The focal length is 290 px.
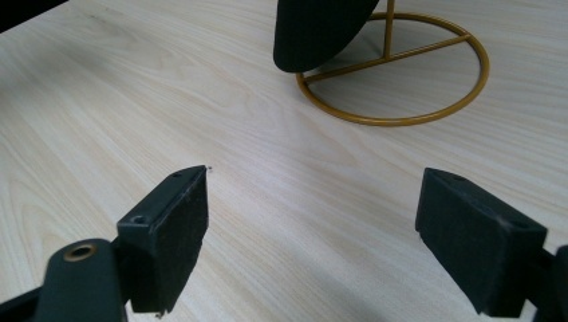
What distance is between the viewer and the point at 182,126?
9.90 inches

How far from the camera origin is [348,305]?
14.7cm

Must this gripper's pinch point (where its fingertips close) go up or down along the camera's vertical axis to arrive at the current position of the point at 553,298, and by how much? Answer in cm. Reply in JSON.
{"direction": "down", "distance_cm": 2.1}

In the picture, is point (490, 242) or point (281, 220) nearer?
point (490, 242)

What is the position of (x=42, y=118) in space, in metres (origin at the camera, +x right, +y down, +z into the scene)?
(-0.247, -0.043, 0.295)

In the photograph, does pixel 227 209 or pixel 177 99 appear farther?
pixel 177 99

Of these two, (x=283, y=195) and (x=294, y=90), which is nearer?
(x=283, y=195)

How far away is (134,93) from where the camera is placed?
29.5 centimetres

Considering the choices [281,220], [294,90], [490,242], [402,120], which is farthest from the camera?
[294,90]

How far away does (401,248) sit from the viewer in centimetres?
16.0

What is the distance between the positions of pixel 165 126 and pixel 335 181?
158 mm

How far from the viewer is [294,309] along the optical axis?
15.0cm

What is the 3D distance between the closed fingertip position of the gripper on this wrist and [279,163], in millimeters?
98

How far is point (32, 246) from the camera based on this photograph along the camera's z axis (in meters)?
0.201

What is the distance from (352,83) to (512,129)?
11.7cm

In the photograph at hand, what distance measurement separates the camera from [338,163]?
201mm

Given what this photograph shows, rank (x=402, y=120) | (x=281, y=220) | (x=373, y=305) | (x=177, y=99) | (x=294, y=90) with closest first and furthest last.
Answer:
(x=373, y=305) → (x=281, y=220) → (x=402, y=120) → (x=294, y=90) → (x=177, y=99)

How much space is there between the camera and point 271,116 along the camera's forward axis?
0.240 metres

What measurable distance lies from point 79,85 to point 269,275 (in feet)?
1.019

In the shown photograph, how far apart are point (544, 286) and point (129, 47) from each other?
420mm

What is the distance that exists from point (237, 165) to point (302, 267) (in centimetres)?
8.8

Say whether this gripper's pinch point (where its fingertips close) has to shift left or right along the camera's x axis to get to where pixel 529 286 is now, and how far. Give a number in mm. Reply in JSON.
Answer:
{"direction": "right", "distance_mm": 46}

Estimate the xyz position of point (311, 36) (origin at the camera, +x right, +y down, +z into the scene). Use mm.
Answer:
(15, -67, 156)

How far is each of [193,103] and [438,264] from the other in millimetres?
228

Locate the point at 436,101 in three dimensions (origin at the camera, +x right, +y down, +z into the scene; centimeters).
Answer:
(11.5, -4.5, 21.9)

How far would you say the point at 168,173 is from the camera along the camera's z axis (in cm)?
22.2

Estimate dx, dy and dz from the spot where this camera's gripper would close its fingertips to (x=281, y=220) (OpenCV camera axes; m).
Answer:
(-0.010, 0.031, 0.070)
